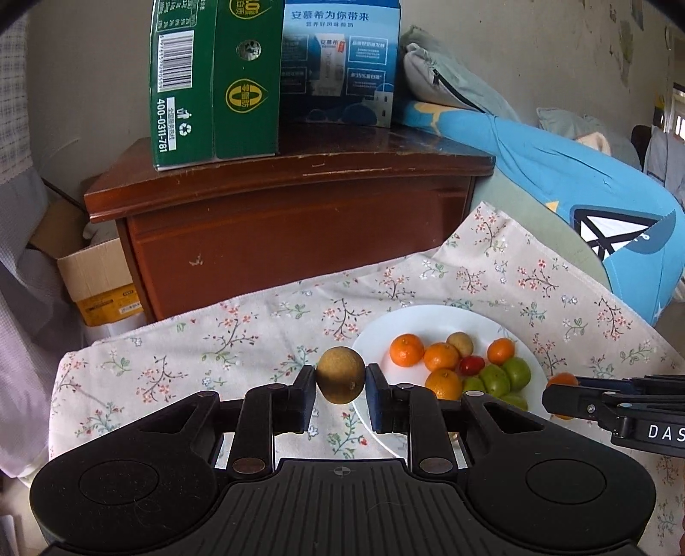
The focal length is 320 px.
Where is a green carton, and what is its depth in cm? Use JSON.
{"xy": [213, 86], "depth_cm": 20.5}
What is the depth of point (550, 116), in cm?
76.3
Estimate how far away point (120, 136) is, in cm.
47.6
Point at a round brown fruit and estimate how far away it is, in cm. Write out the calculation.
Position in the image: (340, 374)
Edges: (340, 346), (340, 404)
Size in the image = 404 - 346 = 58 px
Real size: about 2.9 cm
Distance from the camera = focal length * real size / size in the image = 320 * 2.9 / 58 = 16.0 cm
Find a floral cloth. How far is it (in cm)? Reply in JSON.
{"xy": [213, 355], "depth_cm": 29.4}
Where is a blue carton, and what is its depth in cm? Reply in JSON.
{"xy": [338, 64], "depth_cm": 43.1}
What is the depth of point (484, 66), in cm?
71.3
